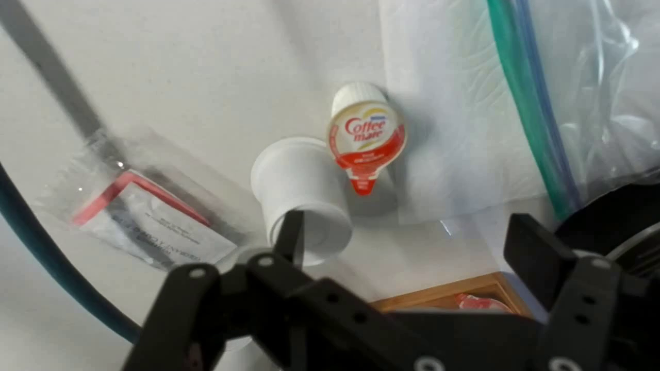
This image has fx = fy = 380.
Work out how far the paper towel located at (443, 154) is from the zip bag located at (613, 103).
4 in
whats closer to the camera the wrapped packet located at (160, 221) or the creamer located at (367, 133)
the creamer
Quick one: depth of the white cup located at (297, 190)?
6 in
